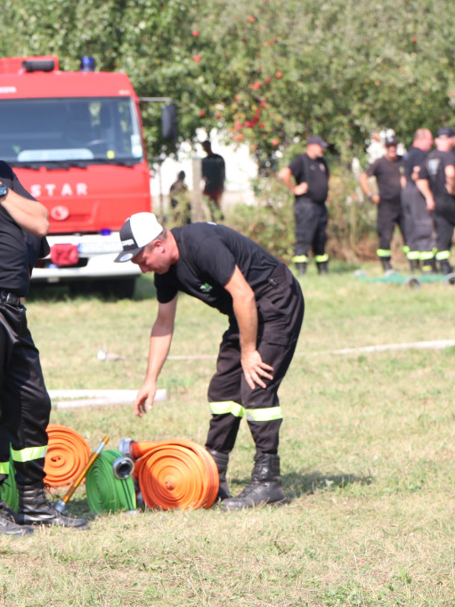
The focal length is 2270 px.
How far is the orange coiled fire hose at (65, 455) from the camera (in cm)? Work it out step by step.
Edges: (55, 424), (55, 488)
Actual span ~ 37.3 cm
Span in pixels = 488 - 424 = 64 px
Distance = focal length * actual span / span in pixels = 2270 * 37.3 / 64 = 1323.0 cm
